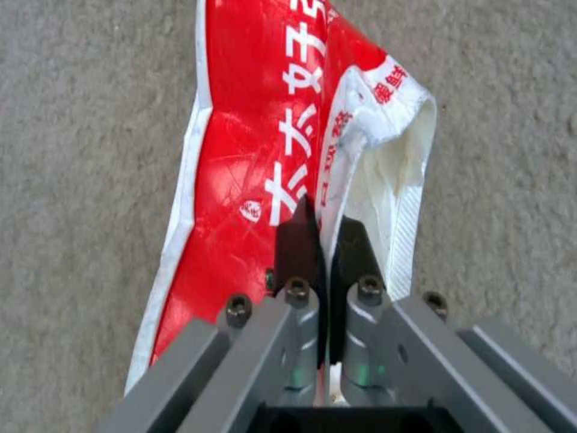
please estimate depth for the spot at (440,165)
125 millimetres, roughly.

At what distance from the camera does the red wrapper at (241,150) appear?
The camera is 134 millimetres from the red wrapper at (241,150).

How far from the red wrapper at (241,150) is the spot at (53,160)?
Estimated: 95 millimetres.

What's the range from the camera to the spot at (164,301)?
It's 132 millimetres away.

